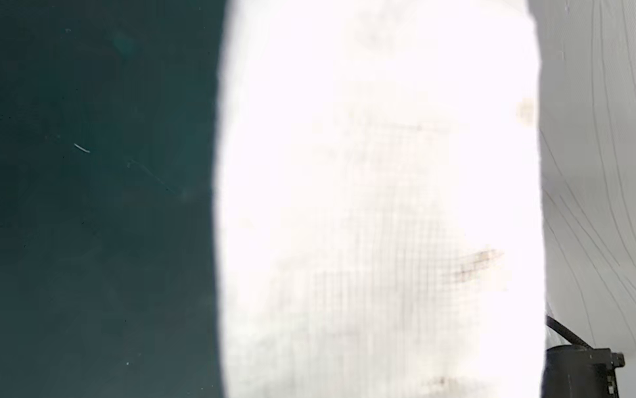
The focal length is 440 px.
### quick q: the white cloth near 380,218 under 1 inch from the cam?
no

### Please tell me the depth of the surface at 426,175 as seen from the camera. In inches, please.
2.4 inches, roughly.

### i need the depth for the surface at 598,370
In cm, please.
That's 30.8 centimetres.

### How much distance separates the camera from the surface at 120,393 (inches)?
The camera is 8.9 inches from the surface at 120,393.

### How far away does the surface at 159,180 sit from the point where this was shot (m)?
Close to 0.273 metres.

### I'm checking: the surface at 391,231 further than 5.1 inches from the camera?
no

